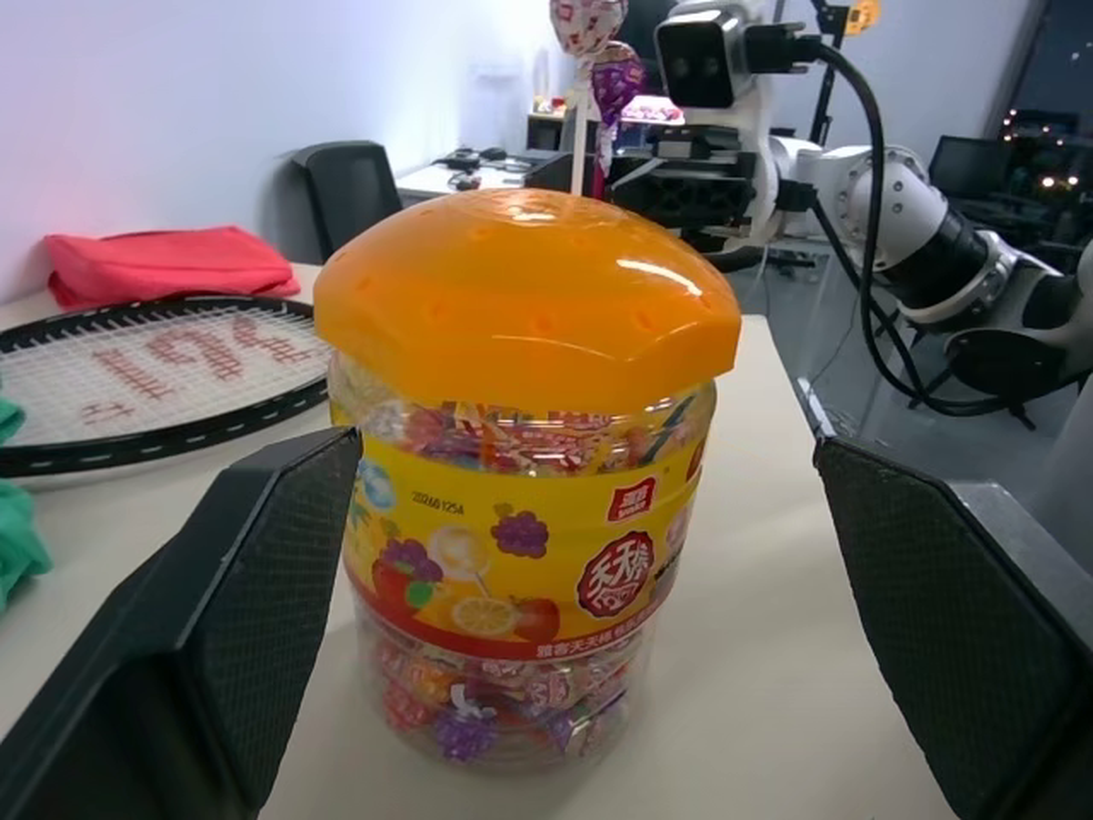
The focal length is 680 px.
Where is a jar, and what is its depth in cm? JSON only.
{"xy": [521, 463], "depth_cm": 17.3}
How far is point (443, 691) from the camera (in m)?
0.222
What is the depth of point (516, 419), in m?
0.168
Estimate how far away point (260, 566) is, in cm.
6.6
